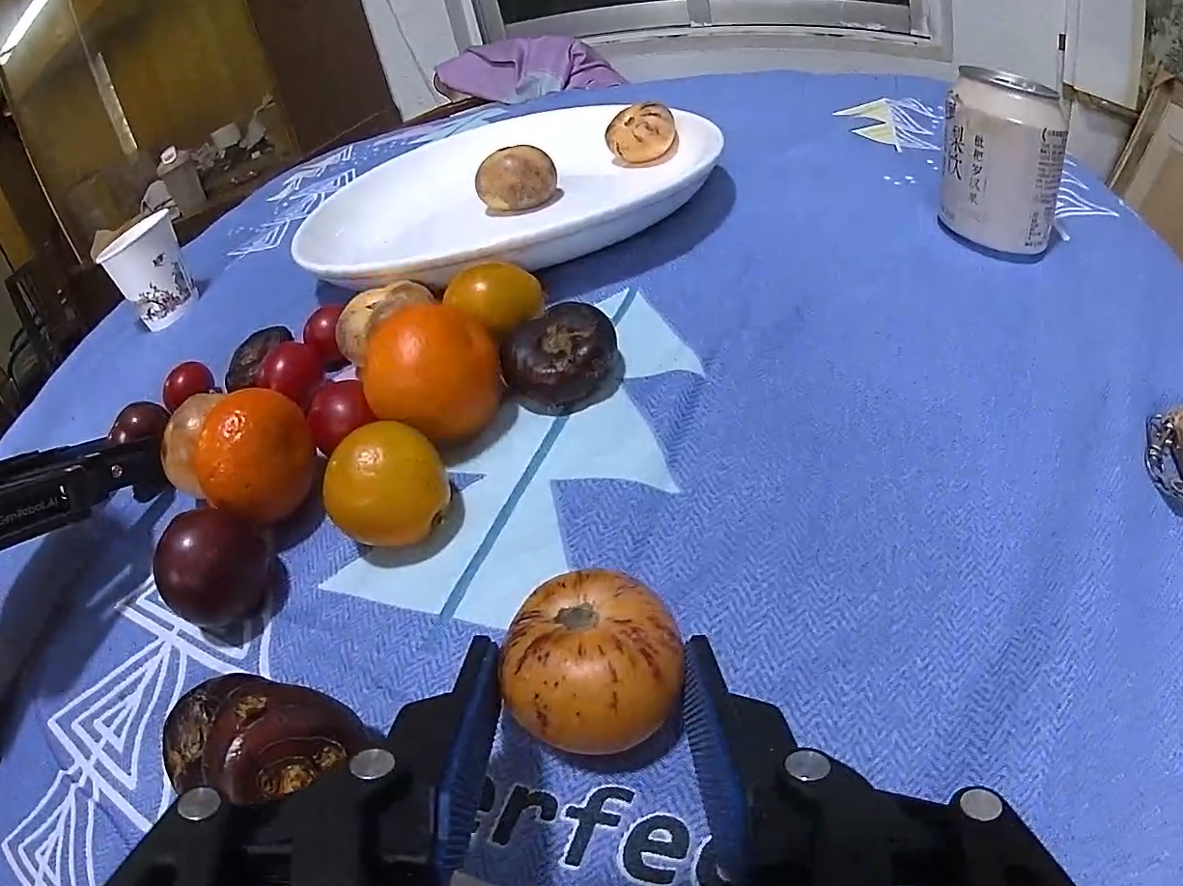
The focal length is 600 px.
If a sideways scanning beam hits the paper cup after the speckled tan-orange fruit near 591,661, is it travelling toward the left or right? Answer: left
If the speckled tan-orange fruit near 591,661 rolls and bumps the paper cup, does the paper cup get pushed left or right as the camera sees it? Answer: left
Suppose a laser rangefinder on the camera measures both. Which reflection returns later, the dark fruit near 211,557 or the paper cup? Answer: the paper cup
